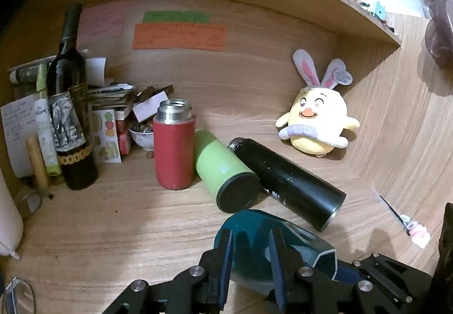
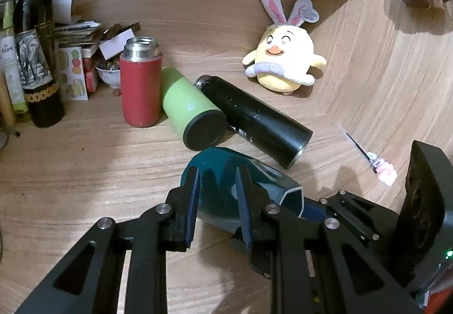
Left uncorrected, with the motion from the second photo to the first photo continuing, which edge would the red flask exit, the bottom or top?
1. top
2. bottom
2
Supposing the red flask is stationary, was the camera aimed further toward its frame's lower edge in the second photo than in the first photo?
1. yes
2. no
1
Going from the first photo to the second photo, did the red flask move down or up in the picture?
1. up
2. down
1
